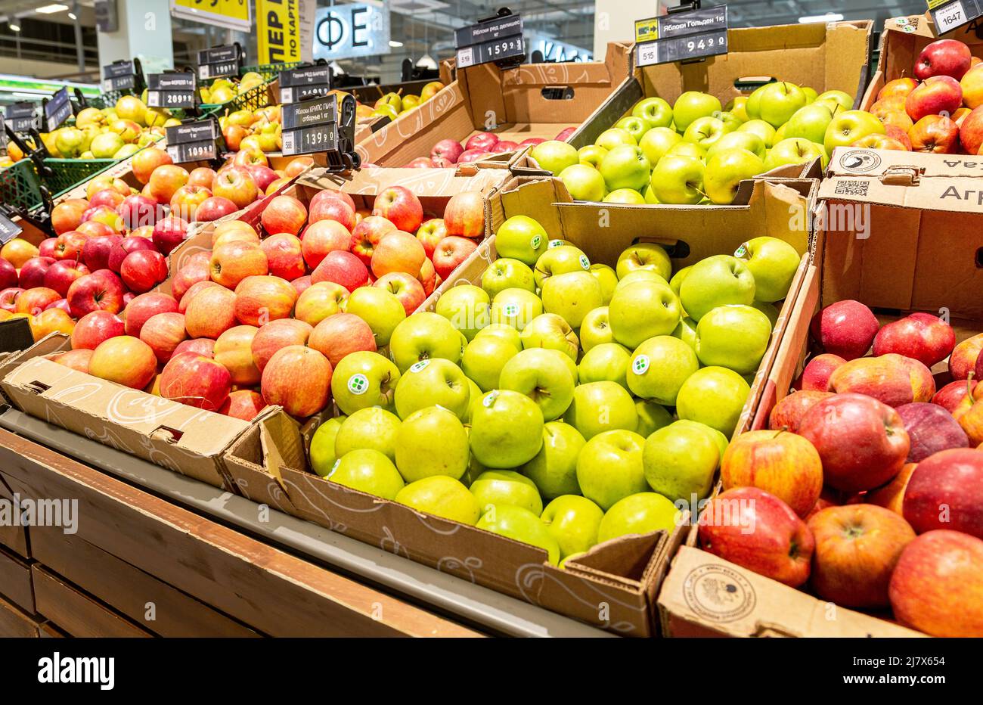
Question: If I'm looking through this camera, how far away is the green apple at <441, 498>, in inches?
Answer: Looks like 25 inches.

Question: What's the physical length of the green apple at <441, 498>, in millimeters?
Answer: My estimate is 70 millimeters.

